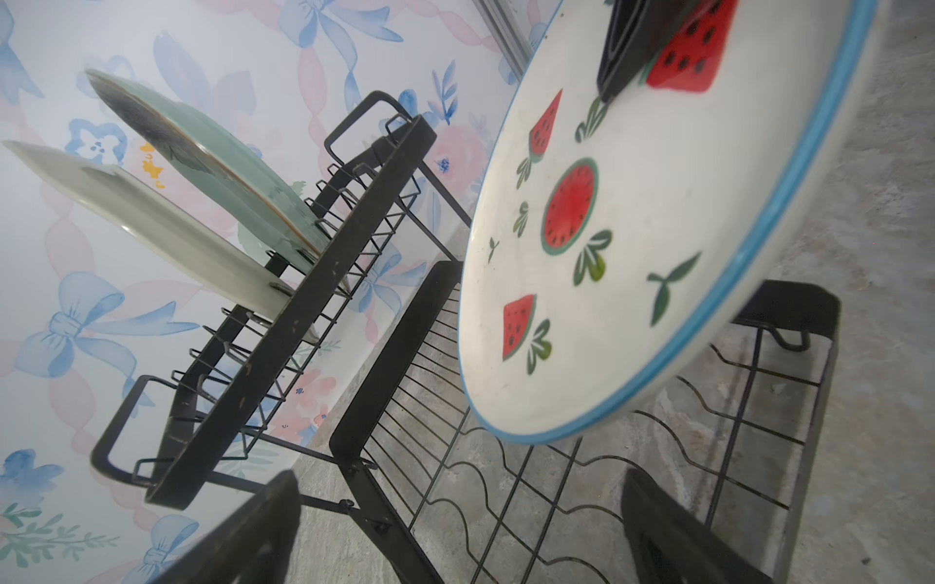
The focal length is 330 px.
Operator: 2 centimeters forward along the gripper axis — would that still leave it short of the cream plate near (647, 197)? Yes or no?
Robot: yes
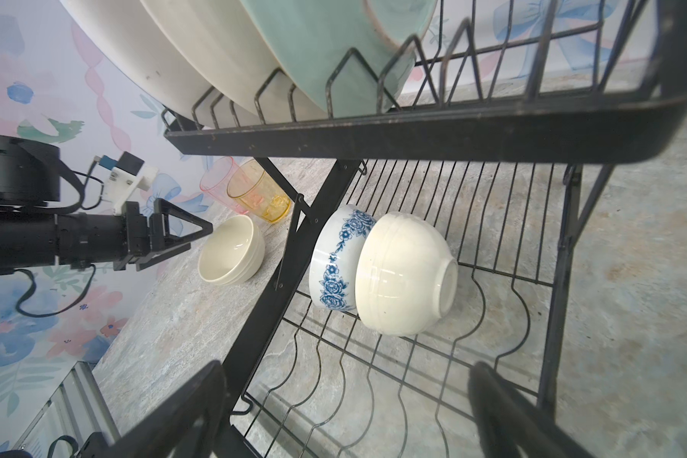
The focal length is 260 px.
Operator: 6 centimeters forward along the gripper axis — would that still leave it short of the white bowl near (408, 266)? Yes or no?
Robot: yes
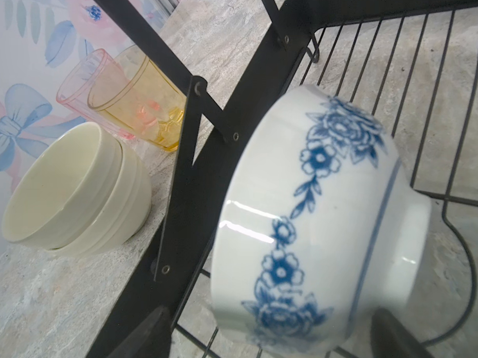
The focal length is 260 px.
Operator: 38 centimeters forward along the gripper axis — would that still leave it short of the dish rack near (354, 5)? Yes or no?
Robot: no
